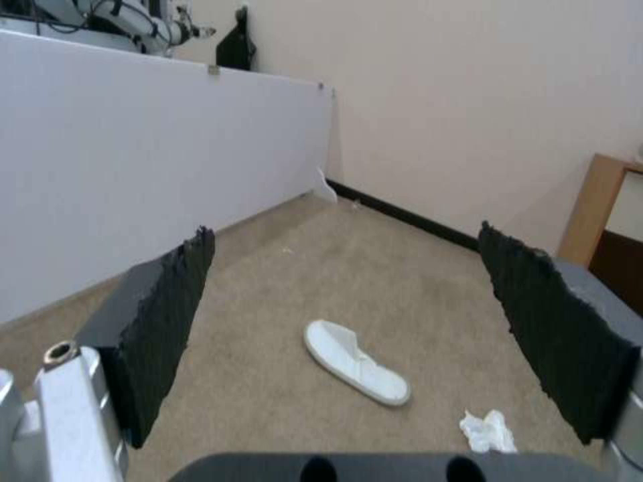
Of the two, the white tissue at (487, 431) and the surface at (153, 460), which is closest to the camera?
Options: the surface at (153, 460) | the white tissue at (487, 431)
the surface at (153, 460)
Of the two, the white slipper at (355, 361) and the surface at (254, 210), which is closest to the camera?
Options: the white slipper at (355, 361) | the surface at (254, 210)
the white slipper at (355, 361)
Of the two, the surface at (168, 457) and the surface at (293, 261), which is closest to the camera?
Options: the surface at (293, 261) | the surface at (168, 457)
the surface at (168, 457)
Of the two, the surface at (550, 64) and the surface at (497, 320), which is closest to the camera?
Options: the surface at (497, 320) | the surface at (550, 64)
the surface at (497, 320)
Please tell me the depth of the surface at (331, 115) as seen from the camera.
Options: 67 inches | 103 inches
67 inches
